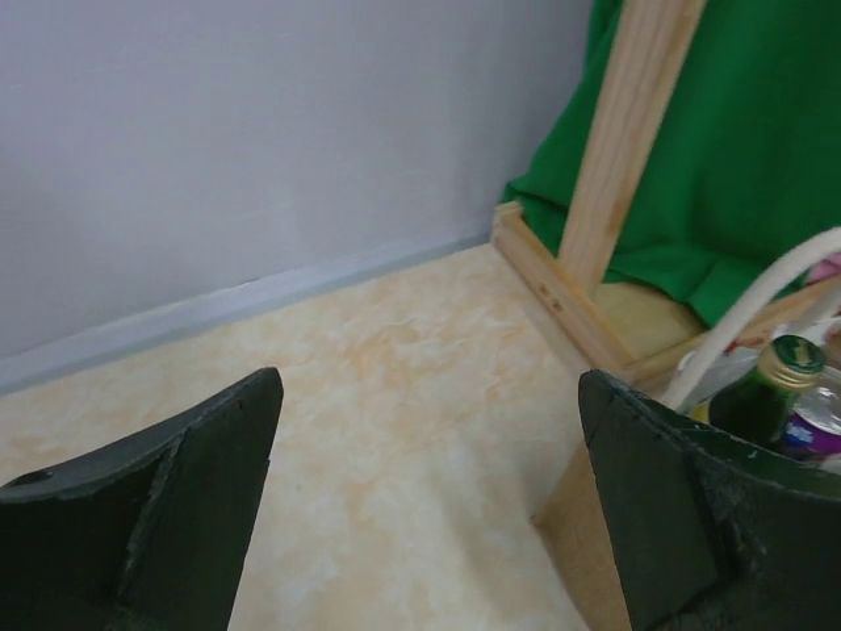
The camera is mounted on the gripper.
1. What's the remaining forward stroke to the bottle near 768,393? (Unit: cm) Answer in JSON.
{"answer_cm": 6.5}
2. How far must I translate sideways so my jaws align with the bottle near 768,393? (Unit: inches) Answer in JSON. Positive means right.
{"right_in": 7.2}
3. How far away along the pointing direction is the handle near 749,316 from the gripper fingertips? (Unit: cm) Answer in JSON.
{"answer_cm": 7.0}
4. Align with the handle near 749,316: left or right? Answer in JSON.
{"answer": "right"}
